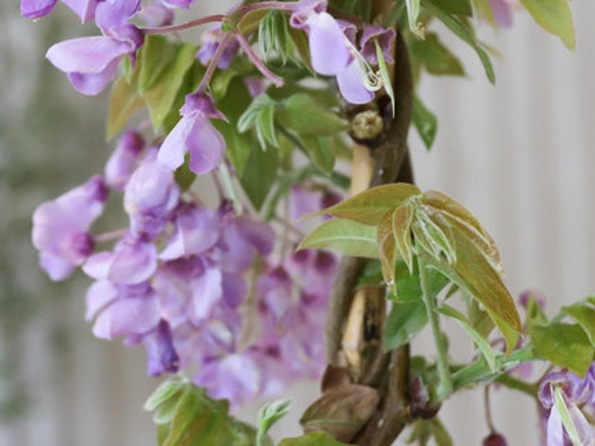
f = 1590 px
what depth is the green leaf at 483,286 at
Estimated at 0.380 metres.
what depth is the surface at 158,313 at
Estimated at 0.447 metres.
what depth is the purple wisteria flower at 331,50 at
Estimated at 0.368 metres.
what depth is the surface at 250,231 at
Estimated at 0.463 metres.
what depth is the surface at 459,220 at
Estimated at 0.387 metres.
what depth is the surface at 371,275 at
Estimated at 0.435 metres.
